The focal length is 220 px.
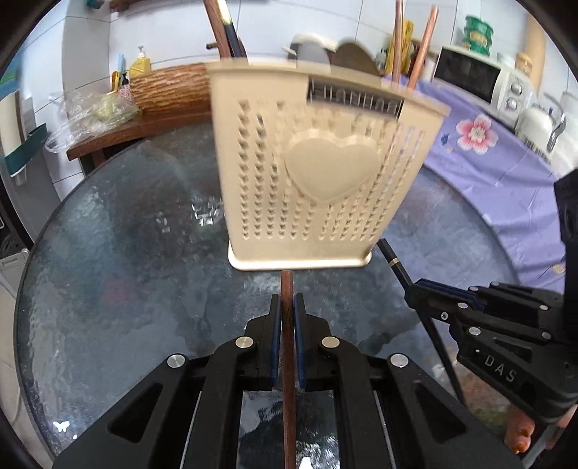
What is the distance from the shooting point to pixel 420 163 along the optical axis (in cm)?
12.1

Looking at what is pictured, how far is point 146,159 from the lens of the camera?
0.31m

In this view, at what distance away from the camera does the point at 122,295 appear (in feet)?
0.50

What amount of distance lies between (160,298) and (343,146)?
175 mm

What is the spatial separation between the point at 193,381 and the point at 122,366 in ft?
0.37

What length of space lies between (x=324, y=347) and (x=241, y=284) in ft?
0.38

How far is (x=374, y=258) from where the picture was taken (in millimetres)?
213

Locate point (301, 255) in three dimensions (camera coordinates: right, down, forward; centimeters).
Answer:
(1.1, 1.1, 18.5)

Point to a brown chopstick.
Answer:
(287, 285)

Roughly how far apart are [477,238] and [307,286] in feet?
1.04

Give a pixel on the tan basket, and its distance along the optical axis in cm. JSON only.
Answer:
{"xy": [318, 173], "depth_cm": 12.3}

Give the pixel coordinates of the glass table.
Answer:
(108, 289)

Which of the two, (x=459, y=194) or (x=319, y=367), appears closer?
(x=319, y=367)

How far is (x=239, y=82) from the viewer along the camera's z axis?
7.9 centimetres

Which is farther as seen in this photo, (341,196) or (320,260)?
(320,260)

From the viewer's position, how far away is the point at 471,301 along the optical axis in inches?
3.89

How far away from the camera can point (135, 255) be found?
18.3 centimetres

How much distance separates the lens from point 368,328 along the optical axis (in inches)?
6.40

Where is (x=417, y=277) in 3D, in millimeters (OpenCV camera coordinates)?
(136, 37, 204)

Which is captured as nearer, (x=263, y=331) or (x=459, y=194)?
(x=263, y=331)
